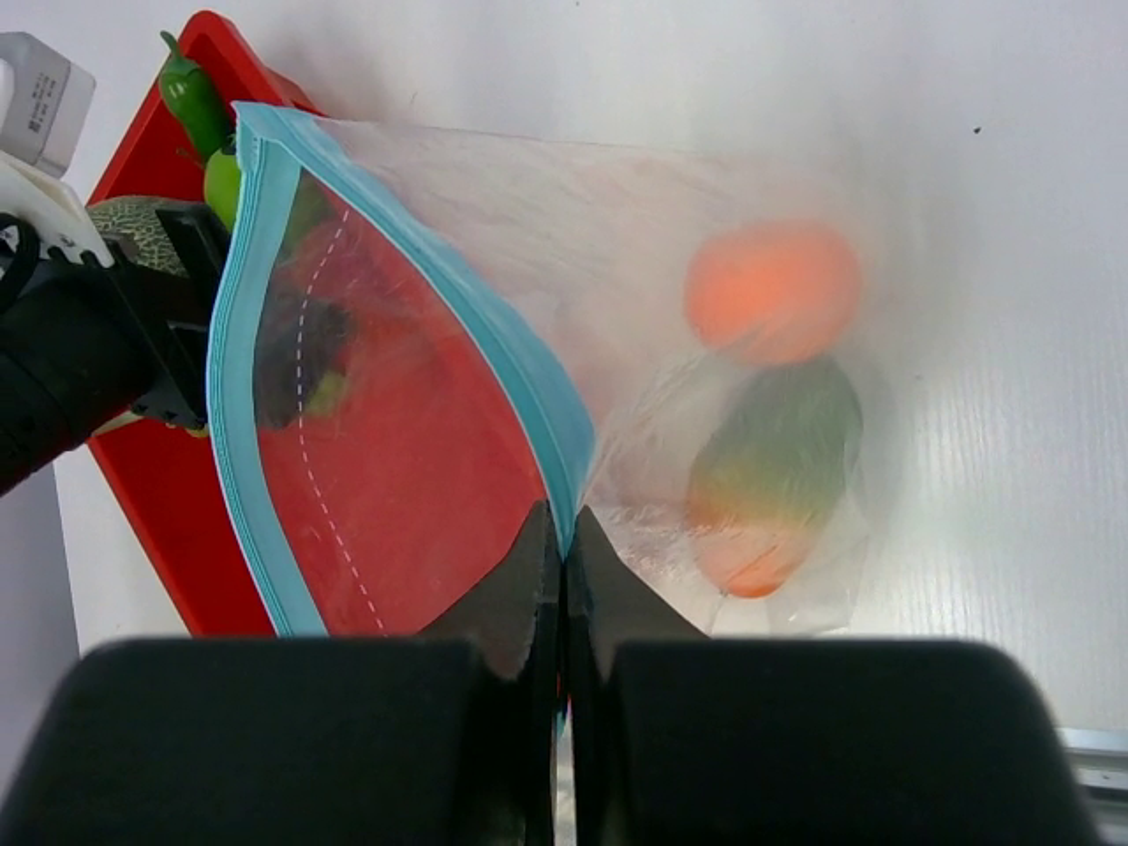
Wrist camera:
Query: Compute the depth of the orange seen at <772, 289> in camera coordinates. Report lengths in cm.
Result: 34.8 cm
Query: The orange seen at <772, 289> less wide than 6 cm?
Result: no
